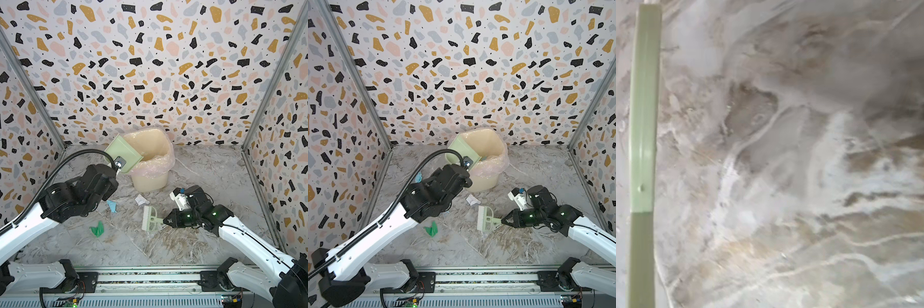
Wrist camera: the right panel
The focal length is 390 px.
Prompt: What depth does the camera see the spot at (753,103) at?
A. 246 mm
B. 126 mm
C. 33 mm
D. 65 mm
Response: A.

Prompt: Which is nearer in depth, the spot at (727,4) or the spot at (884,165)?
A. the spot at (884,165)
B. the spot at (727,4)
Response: A.

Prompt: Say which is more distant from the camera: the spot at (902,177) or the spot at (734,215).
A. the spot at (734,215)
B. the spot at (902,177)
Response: A.

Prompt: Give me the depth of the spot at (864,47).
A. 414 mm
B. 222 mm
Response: B.

